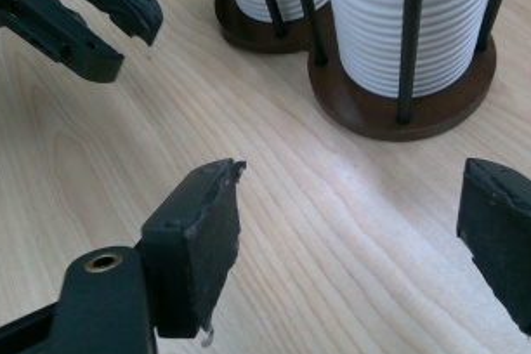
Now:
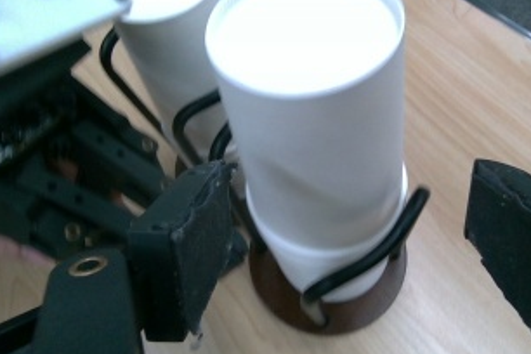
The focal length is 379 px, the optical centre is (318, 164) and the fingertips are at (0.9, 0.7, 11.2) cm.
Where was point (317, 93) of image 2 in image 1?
out of view
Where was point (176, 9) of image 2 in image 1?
out of view
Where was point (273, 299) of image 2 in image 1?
[345, 113]
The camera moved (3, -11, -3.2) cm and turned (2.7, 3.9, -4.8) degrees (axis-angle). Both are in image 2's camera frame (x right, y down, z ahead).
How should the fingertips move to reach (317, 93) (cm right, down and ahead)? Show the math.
In image 1: out of view, so can't triangulate
Depth ≈ 10.5 cm
Right of the camera = (x - centre x) × depth / focal length = (317 - 318) × 10.5 / 379 = 0.0 cm
Down from the camera = (y - centre y) × depth / focal length = (93 - 164) × 10.5 / 379 = -2.0 cm
Offset = (right, down, depth) - fingertips = (0.0, -2.0, 10.5) - (0.9, 0.7, 11.2) = (-0.9, -2.7, -0.7) cm
If I closed now, would that point be between the fingertips? no
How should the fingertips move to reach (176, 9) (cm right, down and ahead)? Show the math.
In image 1: out of view, so can't triangulate
Depth ≈ 16.2 cm
Right of the camera = (x - centre x) × depth / focal length = (176 - 318) × 16.2 / 379 = -6.1 cm
Down from the camera = (y - centre y) × depth / focal length = (9 - 164) × 16.2 / 379 = -6.6 cm
Offset = (right, down, depth) - fingertips = (-6.1, -6.6, 16.2) - (0.9, 0.7, 11.2) = (-7.0, -7.3, 5.0) cm
If I closed now, would that point be between the fingertips? no
